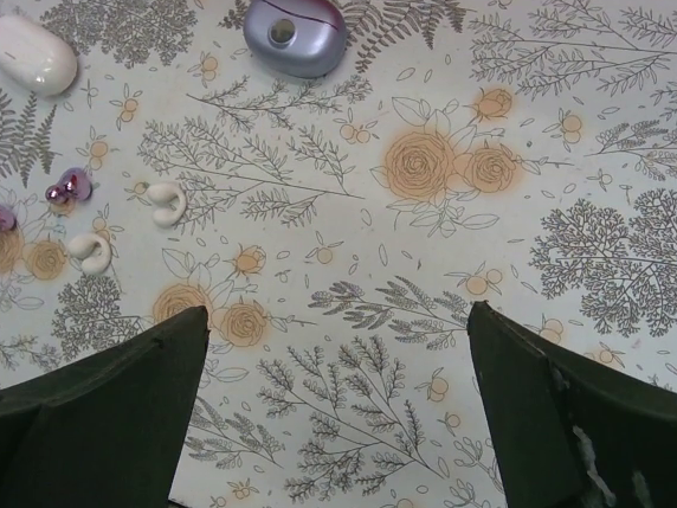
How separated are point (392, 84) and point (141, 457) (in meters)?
0.246

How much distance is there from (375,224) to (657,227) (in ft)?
0.503

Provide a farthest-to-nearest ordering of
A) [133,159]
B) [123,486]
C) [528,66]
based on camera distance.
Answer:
[133,159], [528,66], [123,486]

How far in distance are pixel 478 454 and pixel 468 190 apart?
147 mm

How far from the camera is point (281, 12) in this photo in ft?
0.887

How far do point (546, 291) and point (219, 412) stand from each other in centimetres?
20.2

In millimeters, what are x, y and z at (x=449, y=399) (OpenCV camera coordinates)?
(62, 81, 257)

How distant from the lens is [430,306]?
0.265 meters

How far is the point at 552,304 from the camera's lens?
0.253m

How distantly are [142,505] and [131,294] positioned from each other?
218mm

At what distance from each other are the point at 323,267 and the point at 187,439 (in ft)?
0.439

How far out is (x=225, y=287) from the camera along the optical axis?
287mm

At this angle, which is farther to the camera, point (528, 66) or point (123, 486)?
point (528, 66)

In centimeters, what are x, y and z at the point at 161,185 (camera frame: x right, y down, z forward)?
(-11.0, -4.3, 28.9)

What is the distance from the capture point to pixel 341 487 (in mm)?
262

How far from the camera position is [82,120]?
31.9 centimetres

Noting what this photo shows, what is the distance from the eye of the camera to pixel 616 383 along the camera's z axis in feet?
0.277

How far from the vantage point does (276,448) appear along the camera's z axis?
27.1cm

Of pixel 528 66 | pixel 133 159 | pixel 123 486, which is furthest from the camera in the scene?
pixel 133 159

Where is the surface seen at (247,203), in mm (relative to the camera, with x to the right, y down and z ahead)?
(-56, -32, 291)

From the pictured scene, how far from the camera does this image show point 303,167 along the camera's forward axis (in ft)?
0.941

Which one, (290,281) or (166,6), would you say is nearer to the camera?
(290,281)

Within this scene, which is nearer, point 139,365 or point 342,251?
point 139,365
